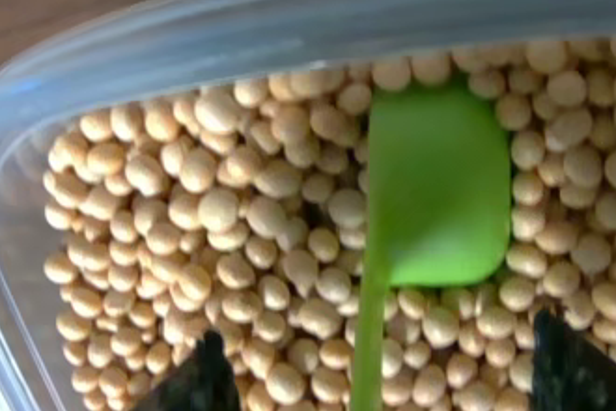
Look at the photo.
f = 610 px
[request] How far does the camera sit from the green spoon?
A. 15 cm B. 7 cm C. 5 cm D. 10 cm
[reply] D
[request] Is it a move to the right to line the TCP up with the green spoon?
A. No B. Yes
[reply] B
